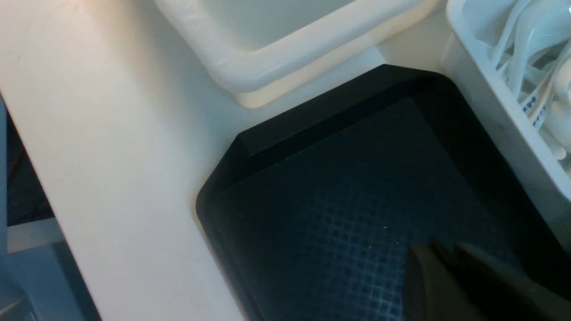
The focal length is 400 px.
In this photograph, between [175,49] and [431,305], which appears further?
[175,49]

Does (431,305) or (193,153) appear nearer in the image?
(431,305)

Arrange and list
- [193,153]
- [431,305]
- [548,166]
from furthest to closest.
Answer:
1. [193,153]
2. [548,166]
3. [431,305]

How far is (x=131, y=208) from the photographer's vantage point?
389 mm

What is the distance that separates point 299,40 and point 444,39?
0.244 metres

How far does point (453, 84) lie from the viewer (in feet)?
1.419

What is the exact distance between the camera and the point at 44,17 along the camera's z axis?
1.405ft

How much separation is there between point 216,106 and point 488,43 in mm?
296

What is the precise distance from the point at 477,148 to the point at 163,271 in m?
0.341

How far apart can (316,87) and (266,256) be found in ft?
0.605

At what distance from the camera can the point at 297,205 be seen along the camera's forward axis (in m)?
0.401

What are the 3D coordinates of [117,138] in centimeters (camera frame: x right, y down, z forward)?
(-17.6, -2.9, 40.4)

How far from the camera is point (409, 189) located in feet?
1.359

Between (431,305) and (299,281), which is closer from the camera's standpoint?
(431,305)

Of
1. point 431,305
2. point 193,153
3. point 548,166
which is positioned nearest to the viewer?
point 431,305

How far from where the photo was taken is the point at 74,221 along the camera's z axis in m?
0.382

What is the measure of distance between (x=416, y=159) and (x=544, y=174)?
115 mm

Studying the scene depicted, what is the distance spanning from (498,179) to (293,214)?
21.8 cm

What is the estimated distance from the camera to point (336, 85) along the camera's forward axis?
1.423 ft

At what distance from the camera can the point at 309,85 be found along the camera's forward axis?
0.433 m

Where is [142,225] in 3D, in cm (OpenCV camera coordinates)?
(-14.4, 5.5, 38.6)

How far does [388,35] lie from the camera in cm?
44.0

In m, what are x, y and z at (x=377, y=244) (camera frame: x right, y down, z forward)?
(0.082, 0.076, 0.398)
